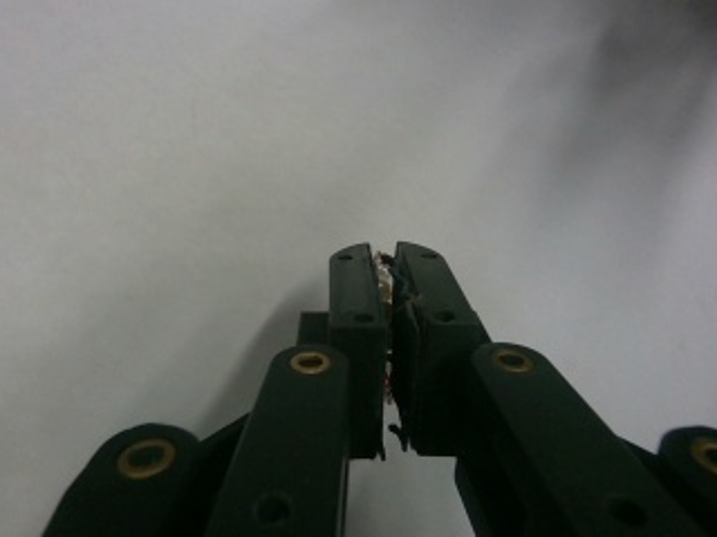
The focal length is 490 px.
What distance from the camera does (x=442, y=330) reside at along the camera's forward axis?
0.250 feet

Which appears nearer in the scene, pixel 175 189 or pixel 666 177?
pixel 175 189

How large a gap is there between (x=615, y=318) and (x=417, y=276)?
74mm

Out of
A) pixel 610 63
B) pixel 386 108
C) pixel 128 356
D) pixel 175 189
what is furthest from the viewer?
pixel 610 63

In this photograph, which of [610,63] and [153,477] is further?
[610,63]

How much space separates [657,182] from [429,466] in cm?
11.9

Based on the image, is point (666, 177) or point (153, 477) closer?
point (153, 477)

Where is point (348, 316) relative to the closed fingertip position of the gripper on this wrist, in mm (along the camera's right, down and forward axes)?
(-6, 0, -34)

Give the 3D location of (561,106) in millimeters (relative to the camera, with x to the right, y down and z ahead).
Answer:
(69, -55, 168)

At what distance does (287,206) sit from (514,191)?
0.068m

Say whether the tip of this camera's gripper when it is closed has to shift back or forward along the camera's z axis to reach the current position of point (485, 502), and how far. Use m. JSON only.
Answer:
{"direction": "back", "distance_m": 0.045}

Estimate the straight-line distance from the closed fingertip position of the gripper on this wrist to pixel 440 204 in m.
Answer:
0.042

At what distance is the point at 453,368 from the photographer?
0.253 ft

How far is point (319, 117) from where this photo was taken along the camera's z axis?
14.9 cm

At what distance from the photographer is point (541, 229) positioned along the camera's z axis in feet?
0.469

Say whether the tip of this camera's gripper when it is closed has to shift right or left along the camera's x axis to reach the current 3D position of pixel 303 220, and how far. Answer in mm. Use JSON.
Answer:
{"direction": "left", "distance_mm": 19}

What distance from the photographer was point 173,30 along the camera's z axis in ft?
0.514

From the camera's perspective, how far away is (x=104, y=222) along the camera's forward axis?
0.122m

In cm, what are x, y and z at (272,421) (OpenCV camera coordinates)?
(-1.1, 1.9, 6.0)

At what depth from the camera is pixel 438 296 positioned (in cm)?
8.4

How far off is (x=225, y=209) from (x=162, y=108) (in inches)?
1.59

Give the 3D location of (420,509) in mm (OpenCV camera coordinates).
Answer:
(13, 51, 104)

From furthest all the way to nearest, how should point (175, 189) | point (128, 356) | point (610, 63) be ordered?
point (610, 63), point (175, 189), point (128, 356)

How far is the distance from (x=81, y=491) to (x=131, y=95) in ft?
0.407

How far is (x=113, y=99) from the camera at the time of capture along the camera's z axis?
14.0 centimetres

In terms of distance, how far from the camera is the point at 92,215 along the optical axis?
12.2cm

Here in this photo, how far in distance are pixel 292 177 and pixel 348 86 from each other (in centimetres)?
4.2
